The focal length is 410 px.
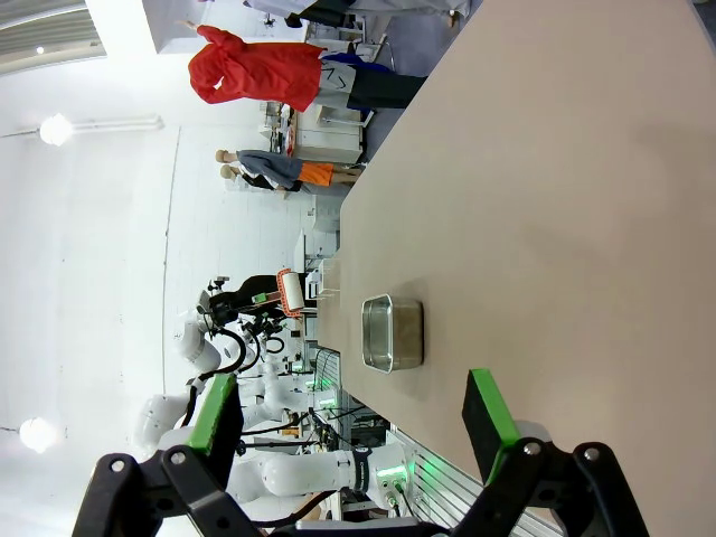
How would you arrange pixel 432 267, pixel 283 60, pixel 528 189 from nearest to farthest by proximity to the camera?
pixel 528 189 < pixel 432 267 < pixel 283 60

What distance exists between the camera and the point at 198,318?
1128mm

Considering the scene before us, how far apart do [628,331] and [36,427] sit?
580.7 cm

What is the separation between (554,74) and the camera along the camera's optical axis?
1.036 feet

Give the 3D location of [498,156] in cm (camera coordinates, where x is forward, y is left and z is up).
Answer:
(42.2, -15.5, 13.3)

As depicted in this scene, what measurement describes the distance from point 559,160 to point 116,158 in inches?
225.09

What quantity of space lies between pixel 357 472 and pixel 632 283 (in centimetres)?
93.0

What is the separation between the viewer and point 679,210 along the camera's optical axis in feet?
0.662

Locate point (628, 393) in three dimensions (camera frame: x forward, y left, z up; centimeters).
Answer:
(24.0, -19.4, -8.5)

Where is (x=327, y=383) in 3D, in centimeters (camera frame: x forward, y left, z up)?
(251.3, 20.3, -68.4)

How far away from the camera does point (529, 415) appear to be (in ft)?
1.160

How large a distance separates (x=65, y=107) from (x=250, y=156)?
9.898 ft

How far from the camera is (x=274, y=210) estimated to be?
17.122 feet

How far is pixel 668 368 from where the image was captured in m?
0.207

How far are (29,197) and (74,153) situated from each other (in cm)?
88.9

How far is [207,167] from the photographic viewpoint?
5026 mm

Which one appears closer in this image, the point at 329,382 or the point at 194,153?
the point at 329,382

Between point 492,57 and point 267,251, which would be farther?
point 267,251

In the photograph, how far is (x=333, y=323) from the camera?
2.260 m

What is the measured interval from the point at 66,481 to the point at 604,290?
599.4cm

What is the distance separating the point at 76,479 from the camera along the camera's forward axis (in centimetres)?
387.8

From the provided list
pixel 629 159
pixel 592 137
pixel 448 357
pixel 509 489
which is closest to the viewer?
pixel 509 489
